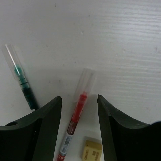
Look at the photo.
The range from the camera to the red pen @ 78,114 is sixteen centimetres.
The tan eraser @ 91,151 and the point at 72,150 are three centimetres apart.
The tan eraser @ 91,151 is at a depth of sixteen centimetres.
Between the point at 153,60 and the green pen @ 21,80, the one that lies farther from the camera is the green pen @ 21,80.
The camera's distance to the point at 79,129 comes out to seventeen centimetres.
